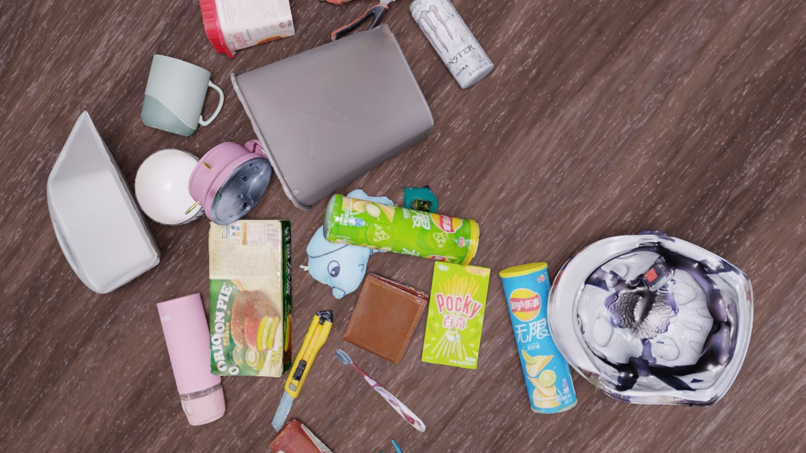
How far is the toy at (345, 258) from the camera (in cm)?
88.4
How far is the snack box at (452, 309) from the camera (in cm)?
88.5
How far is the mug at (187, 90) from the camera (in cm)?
89.1
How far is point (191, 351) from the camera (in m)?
0.877
